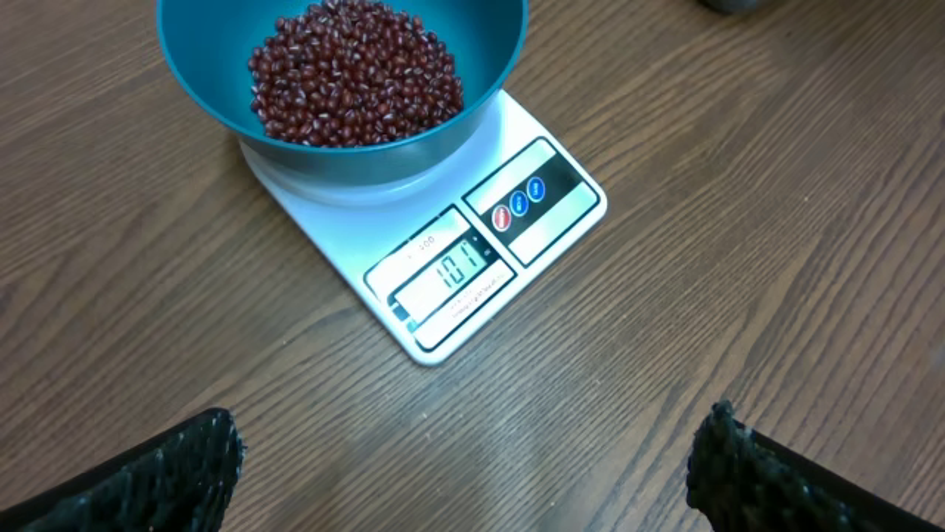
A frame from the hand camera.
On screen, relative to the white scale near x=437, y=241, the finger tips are lower.
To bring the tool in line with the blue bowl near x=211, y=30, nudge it left.
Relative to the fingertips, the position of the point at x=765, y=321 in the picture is higher.
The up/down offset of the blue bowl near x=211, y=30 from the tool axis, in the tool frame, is 7.4 cm up.
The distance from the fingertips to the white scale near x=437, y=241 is 18.2 cm.
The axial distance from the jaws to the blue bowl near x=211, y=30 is 19.7 cm.
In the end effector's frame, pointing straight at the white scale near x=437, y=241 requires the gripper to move down.
